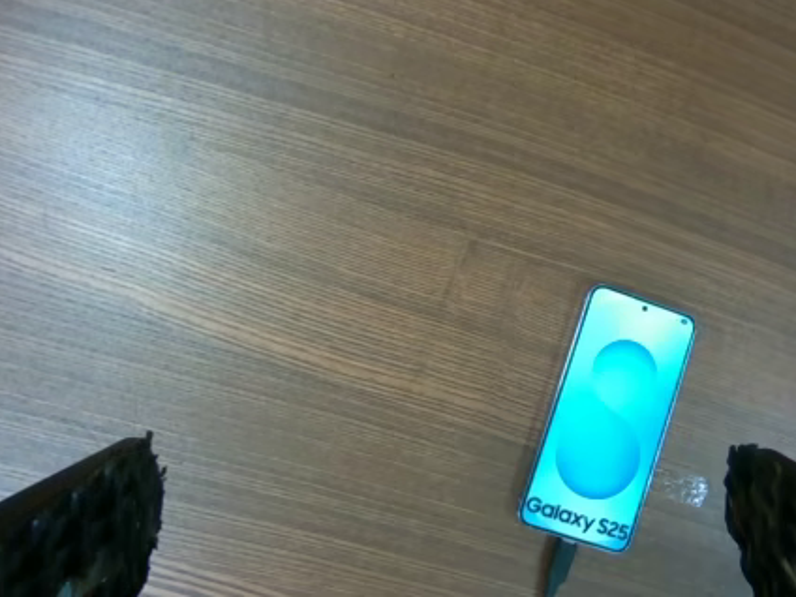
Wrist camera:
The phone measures 70mm across.
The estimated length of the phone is 146mm.
